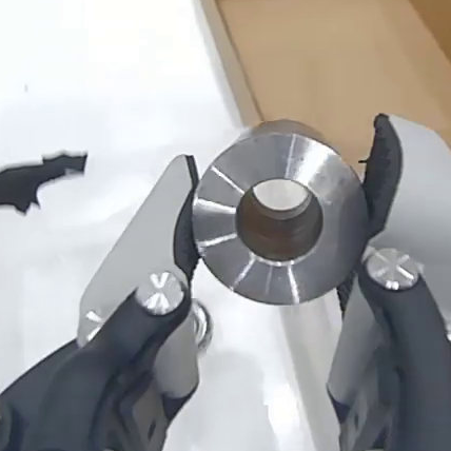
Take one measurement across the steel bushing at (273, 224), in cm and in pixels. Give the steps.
Real span ≈ 3.7 cm
Endpoints: (218, 280), (340, 158)
Apparent span = sqrt((340 - 218)^2 + (280 - 158)^2) = 173 px
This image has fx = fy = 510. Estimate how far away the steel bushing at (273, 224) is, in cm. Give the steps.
Depth = focal length * real span / apparent span = 510 * 3.7 / 173 = 10.9 cm
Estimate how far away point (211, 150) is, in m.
0.40
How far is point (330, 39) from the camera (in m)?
0.46
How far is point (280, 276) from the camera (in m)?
0.11
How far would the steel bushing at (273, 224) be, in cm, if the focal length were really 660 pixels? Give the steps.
Depth = focal length * real span / apparent span = 660 * 3.7 / 173 = 14.1 cm
